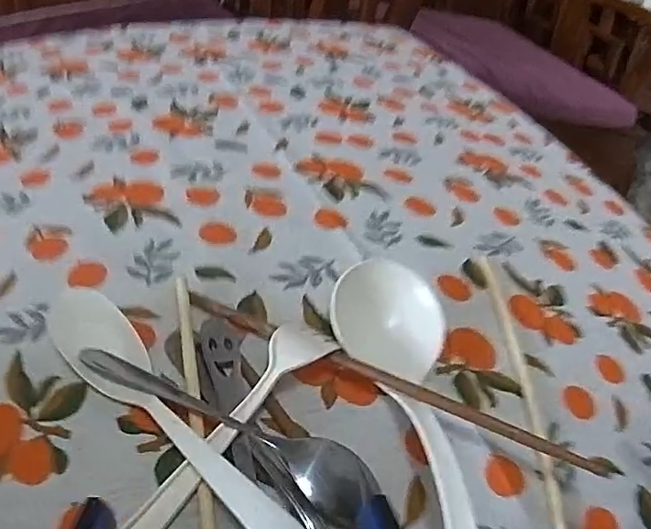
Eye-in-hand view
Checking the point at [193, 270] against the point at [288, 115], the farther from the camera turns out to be the point at [288, 115].
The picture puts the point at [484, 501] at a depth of 0.213 m.
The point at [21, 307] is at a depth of 0.245 m.
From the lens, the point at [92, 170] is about 0.346 m away.
